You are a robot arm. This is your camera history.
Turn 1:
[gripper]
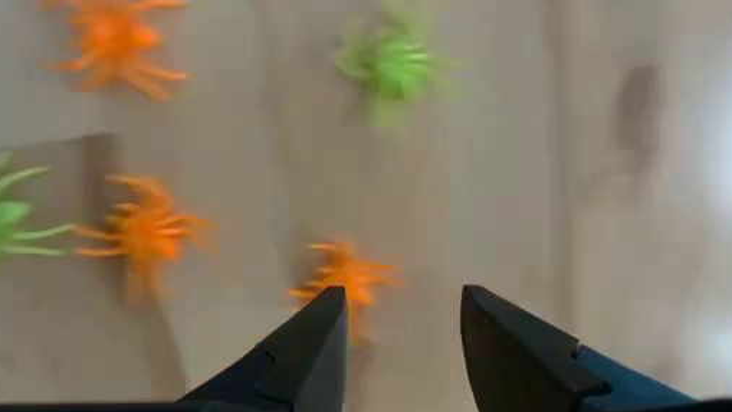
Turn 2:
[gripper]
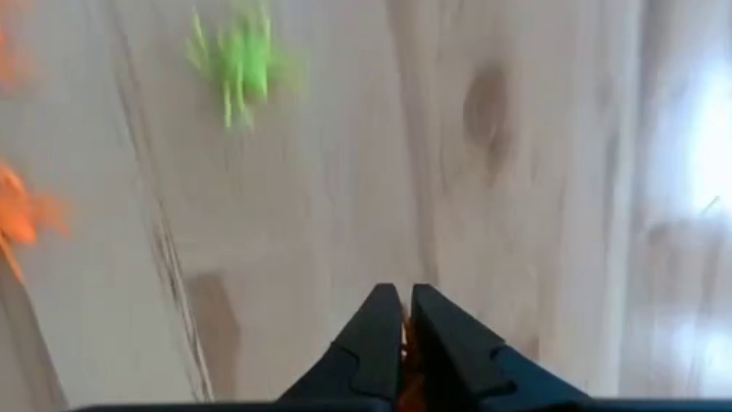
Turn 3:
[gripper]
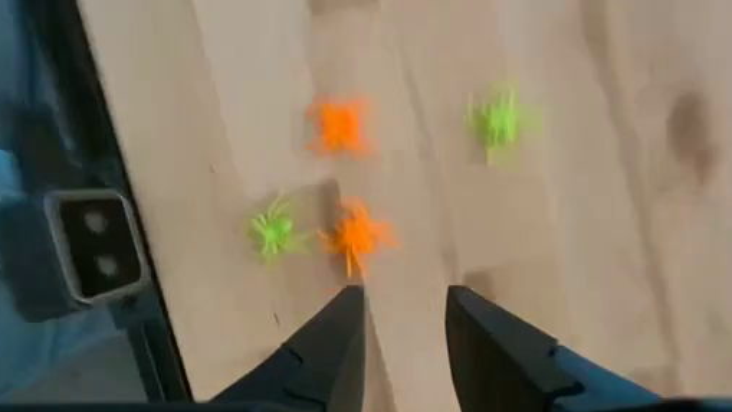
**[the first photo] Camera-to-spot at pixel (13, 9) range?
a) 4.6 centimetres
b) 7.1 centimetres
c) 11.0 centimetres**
c)

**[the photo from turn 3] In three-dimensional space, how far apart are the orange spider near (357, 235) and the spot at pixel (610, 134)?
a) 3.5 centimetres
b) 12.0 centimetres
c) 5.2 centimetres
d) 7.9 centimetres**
b)

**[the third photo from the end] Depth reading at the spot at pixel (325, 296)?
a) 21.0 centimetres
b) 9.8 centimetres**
b)

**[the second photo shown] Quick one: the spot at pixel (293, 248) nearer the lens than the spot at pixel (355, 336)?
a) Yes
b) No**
b)

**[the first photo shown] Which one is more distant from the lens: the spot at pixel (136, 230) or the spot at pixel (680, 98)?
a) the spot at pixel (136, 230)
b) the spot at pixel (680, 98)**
b)

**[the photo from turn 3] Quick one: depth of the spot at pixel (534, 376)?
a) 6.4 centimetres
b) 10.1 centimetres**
a)

